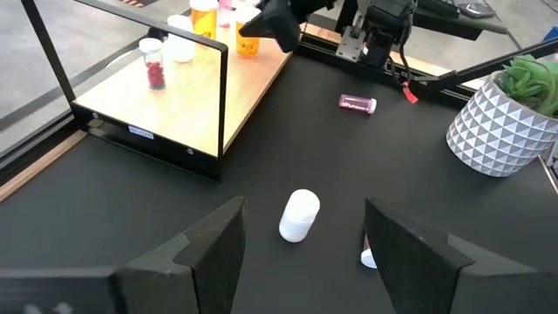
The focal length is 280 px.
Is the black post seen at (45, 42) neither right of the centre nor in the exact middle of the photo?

Yes.

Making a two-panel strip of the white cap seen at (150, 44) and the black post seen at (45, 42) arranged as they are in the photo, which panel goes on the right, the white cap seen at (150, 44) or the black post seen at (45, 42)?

The white cap.

